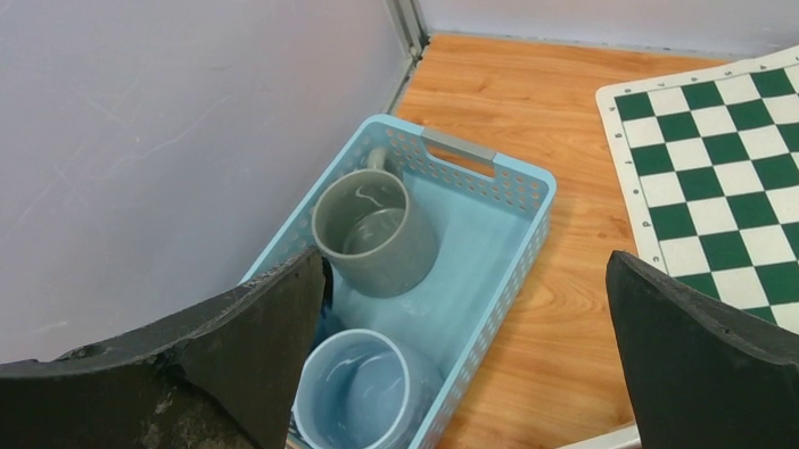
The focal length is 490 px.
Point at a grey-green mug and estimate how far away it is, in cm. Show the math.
Pixel: (369, 201)
Opposite edges: (340, 179), (410, 288)
Apparent size = sqrt((410 - 340)^2 + (288 - 179)^2) = 130 px
True size ≈ 12.1 cm
Distance from the camera = focal length * true size / apparent size = 490 * 12.1 / 130 = 45.6 cm
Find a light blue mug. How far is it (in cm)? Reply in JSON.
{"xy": [371, 381], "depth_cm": 42.8}
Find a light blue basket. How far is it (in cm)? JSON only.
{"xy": [489, 210], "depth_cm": 50.8}
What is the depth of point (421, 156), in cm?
50.2
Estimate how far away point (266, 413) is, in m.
0.106
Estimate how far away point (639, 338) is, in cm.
12.2
